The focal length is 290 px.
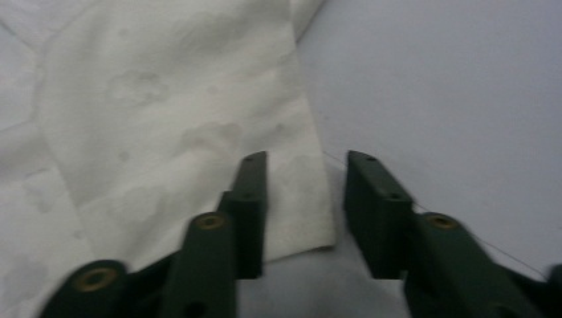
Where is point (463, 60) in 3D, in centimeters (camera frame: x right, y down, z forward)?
(8.2, -4.4, 12.8)

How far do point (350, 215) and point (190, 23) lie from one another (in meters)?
0.12

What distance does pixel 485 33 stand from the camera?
13.2 cm

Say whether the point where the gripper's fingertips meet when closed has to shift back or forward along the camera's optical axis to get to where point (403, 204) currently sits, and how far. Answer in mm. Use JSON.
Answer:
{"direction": "back", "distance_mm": 44}

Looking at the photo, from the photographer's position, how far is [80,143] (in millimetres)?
116

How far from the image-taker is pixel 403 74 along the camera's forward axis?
0.13 metres

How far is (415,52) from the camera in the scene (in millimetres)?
129

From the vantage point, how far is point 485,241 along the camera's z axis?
101mm

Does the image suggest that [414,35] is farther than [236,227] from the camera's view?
Yes

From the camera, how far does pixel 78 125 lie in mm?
116

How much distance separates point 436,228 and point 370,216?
0.01m

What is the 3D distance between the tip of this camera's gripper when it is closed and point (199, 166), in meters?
0.04

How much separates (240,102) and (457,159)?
90mm

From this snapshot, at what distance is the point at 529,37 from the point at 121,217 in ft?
0.63

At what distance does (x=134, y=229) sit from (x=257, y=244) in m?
0.06

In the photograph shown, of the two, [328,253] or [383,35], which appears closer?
[328,253]

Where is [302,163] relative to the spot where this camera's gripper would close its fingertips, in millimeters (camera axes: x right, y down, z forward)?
(0, -4, 2)

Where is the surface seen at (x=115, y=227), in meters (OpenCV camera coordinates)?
(-0.062, 0.026, 0.108)

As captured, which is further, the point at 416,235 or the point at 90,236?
the point at 90,236

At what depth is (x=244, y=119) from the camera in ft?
0.40

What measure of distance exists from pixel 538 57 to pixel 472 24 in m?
0.03

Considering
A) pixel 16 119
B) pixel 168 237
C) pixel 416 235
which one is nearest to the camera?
pixel 416 235

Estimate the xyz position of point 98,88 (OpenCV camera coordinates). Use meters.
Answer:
(-0.079, -0.030, 0.124)

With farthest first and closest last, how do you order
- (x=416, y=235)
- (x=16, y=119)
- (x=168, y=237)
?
(x=16, y=119)
(x=168, y=237)
(x=416, y=235)

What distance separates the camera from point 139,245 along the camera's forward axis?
4.05 inches

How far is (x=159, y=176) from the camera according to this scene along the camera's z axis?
0.11 meters

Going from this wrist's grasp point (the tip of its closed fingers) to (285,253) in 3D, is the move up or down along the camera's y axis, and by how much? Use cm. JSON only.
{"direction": "down", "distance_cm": 2.8}
